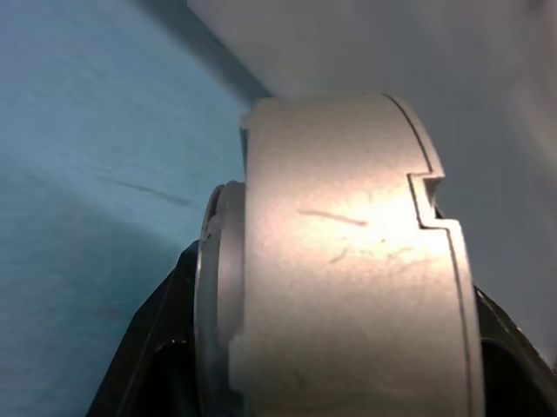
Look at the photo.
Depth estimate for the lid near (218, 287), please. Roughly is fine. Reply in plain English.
Maybe 7 cm.
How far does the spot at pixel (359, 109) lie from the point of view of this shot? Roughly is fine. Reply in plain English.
7 cm from the camera.
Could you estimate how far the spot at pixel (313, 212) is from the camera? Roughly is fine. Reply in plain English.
The depth is 6 cm.
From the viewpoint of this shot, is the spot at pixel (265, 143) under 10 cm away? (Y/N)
Y.
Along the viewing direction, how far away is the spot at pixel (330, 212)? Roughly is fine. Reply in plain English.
Roughly 6 cm.
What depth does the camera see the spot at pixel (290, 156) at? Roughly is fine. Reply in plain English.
It's roughly 7 cm from the lens.
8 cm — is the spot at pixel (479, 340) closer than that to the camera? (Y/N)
Y.
